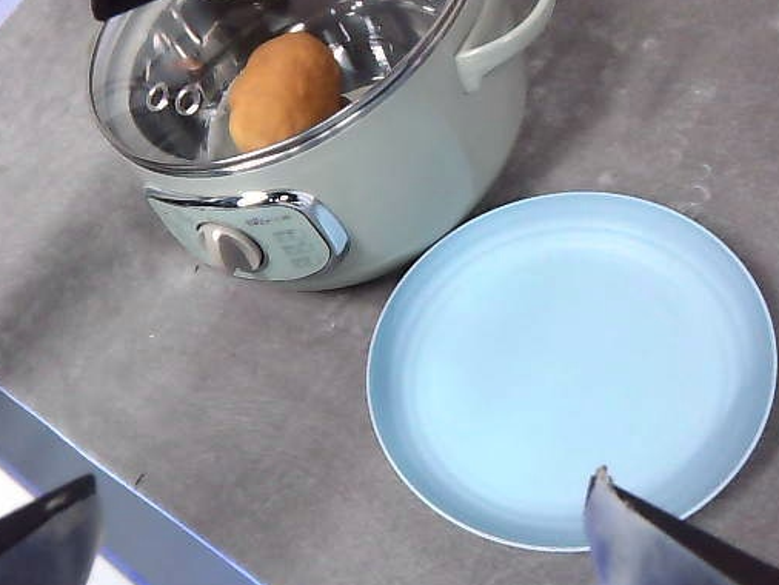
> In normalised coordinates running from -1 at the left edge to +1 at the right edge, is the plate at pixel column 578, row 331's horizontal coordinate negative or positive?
positive
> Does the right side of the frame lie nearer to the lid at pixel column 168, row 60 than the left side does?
no
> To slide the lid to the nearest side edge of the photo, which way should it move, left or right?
left
